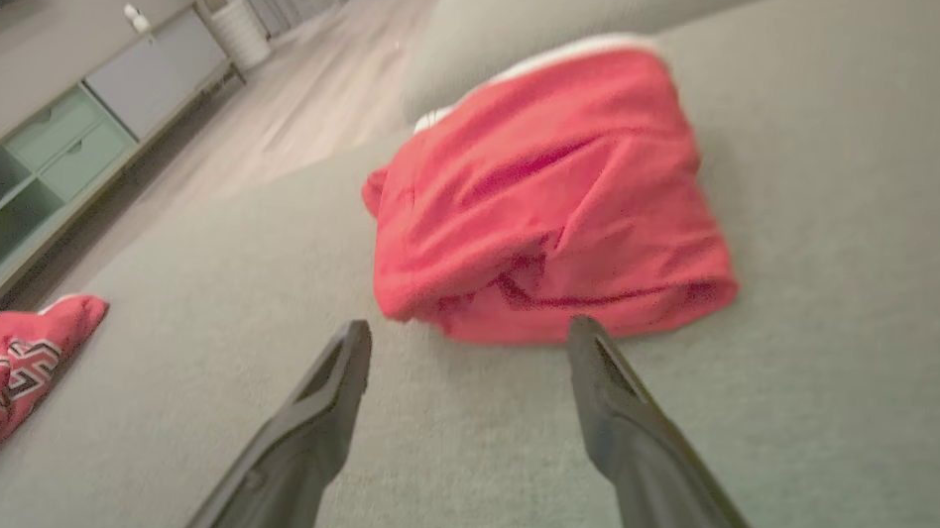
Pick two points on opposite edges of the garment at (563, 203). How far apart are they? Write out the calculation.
Real size ~ 14.4 cm
Edges: (375, 259), (699, 163)
Apparent size = sqrt((699 - 375)**2 + (259 - 163)**2) = 338 px
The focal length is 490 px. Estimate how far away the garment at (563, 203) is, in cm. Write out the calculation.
Depth = focal length * real size / apparent size = 490 * 14.4 / 338 = 20.9 cm
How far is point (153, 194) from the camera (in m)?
2.156
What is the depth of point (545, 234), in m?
0.185
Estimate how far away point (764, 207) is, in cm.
21.2
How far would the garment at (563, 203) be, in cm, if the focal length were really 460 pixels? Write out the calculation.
Depth = focal length * real size / apparent size = 460 * 14.4 / 338 = 19.6 cm
